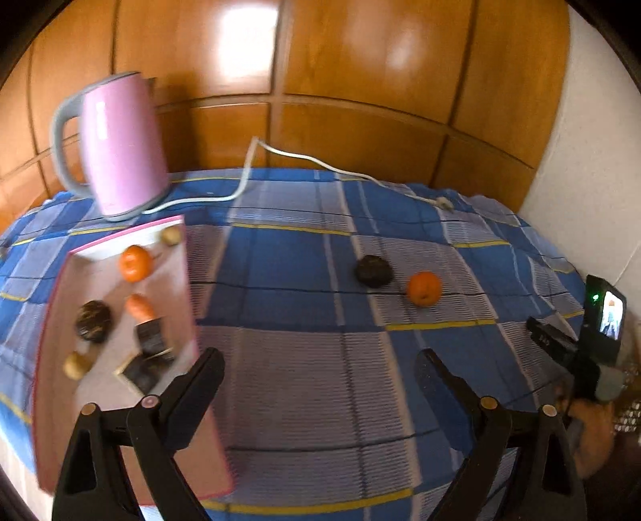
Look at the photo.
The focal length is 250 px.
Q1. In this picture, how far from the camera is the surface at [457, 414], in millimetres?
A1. 64 mm.

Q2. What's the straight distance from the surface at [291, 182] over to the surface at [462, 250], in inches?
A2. approx 13 in

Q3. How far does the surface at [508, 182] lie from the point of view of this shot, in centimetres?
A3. Approximately 52 cm.

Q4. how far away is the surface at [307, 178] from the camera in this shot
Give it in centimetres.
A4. Estimated at 44 cm.

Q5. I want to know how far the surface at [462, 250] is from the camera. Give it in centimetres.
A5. Estimated at 36 cm.

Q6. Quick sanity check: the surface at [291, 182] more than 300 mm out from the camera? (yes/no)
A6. Yes.

